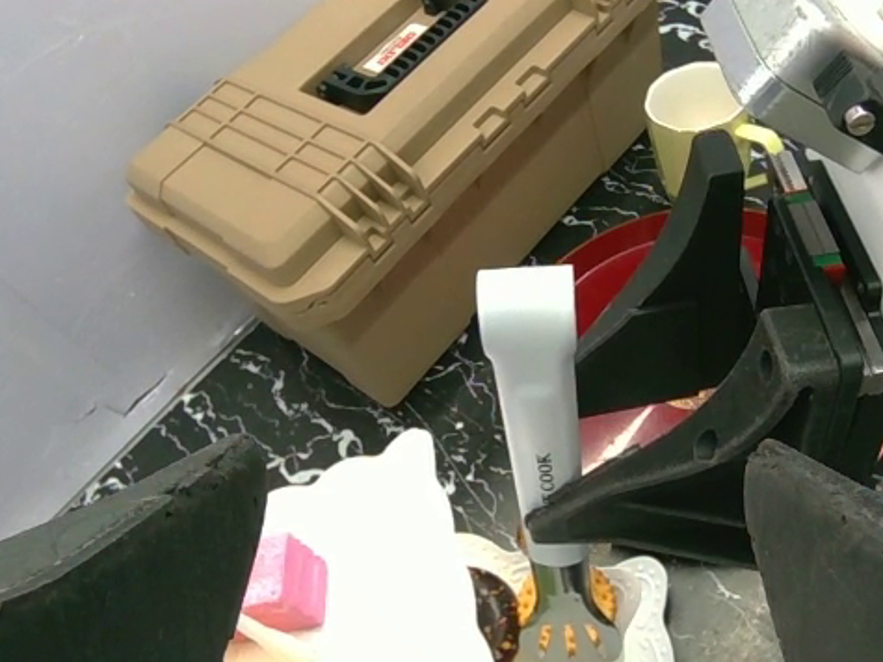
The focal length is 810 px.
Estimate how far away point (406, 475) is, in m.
0.334
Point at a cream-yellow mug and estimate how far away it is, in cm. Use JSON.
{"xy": [690, 105], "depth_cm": 63.8}
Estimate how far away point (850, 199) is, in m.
0.188
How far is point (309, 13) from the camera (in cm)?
66.3
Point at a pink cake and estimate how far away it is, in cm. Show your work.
Location: (285, 592)
Edges: (278, 629), (300, 541)
Apparent size = √((300 − 278)² + (629 − 541)²) = 91 px
Actual size ≈ 3.4 cm
Distance = focal length × actual size / apparent size = 810 × 3.4 / 91 = 30.3 cm
